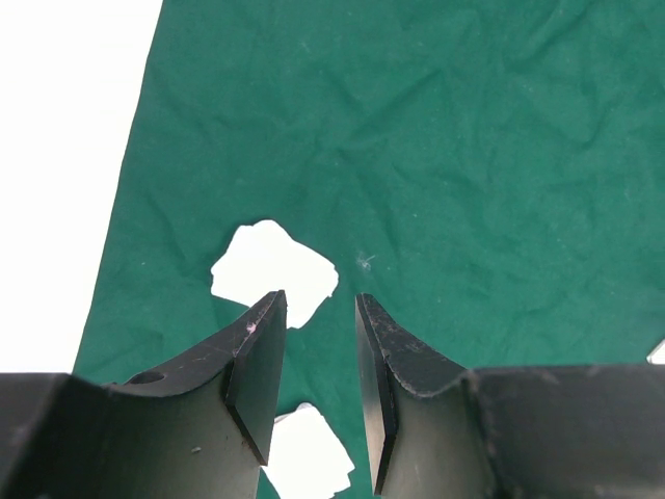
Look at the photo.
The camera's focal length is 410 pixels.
Next, the distance between point (x=99, y=111) and point (x=485, y=164).
Options: 23.9 cm | 42.2 cm
Answer:
23.9 cm
Depth estimate for point (x=85, y=29), please.
Options: 4.5 cm | 45.3 cm | 21.0 cm | 9.7 cm
Answer:
21.0 cm
Estimate the distance between the camera and point (x=591, y=285).
Options: 9.3 cm | 32.2 cm | 5.0 cm | 17.3 cm
Answer:
32.2 cm
